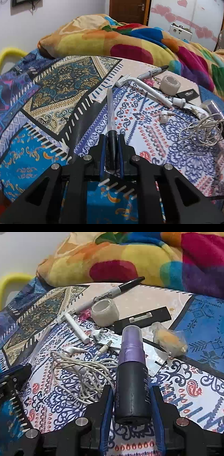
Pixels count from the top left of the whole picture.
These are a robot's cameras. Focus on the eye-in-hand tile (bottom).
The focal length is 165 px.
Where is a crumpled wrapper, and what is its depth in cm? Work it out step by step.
Pixel: (168, 339)
Opposite edges: (161, 347), (175, 331)
Span in the image = √((175 - 161)² + (347 - 331)²) = 21 px
True span ≈ 2.1 cm
Depth = focal length · true span / span in the image = 165 · 2.1 / 21 = 16.5 cm
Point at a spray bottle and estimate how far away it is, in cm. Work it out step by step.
Pixel: (131, 371)
Opposite edges: (116, 376), (148, 374)
Span in the image = √((148 - 116)² + (376 - 374)²) = 32 px
True span ≈ 2.3 cm
Depth = focal length · true span / span in the image = 165 · 2.3 / 32 = 11.9 cm
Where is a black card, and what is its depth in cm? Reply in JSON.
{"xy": [144, 320], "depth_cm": 20.7}
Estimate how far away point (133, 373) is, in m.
0.12
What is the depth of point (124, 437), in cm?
13.0
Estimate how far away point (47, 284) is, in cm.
58.9
